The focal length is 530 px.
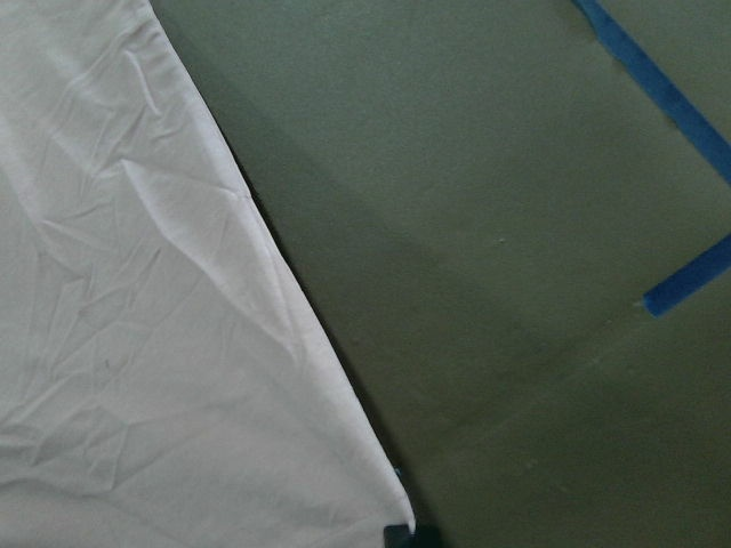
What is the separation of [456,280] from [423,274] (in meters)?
0.014

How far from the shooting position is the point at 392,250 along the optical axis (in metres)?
0.233

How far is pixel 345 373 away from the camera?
0.760 ft

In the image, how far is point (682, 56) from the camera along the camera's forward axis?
0.703 feet

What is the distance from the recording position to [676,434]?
20.2 centimetres

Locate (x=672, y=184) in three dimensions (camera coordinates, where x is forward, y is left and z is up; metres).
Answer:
(0.211, -0.122, 0.035)

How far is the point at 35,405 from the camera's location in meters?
0.261

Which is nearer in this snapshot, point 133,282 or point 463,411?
point 463,411

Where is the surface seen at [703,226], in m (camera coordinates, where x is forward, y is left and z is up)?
(0.207, -0.132, 0.018)

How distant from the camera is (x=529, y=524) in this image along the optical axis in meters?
0.209

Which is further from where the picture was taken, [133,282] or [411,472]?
[133,282]

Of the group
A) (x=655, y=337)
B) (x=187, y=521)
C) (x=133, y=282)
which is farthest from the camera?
(x=133, y=282)

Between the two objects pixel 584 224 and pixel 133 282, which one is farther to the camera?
pixel 133 282

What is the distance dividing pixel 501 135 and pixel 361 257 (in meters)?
0.081

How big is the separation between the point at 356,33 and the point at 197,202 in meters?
0.110

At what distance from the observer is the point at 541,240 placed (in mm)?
220

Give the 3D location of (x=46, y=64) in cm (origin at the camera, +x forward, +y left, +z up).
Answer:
(28.3, 17.2, 11.2)

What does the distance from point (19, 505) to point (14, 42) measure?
24.4 cm

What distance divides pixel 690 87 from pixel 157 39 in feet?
0.817

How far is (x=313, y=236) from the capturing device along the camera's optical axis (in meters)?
0.242

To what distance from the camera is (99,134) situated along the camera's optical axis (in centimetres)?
27.1

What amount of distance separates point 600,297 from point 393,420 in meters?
0.099

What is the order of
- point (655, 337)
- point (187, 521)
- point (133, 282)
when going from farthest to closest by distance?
point (133, 282)
point (187, 521)
point (655, 337)
